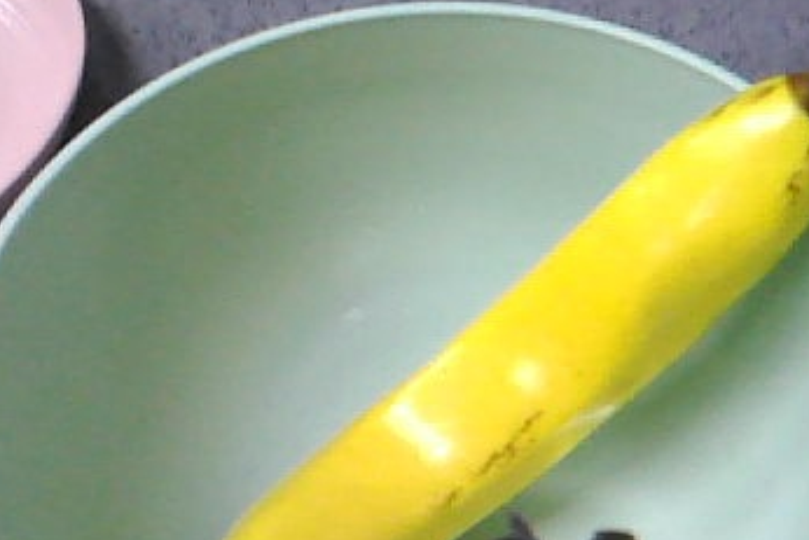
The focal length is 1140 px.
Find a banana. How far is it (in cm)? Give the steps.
Pixel: (718, 202)
Edge pixels: (451, 340), (556, 459)
Apparent size = sqrt((556 - 451)^2 + (459 - 340)^2) = 159 px
True size: about 3.8 cm
Depth = focal length * true size / apparent size = 1140 * 3.8 / 159 = 27.2 cm
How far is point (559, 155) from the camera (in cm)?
30.7
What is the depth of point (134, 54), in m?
0.414
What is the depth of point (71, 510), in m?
0.237
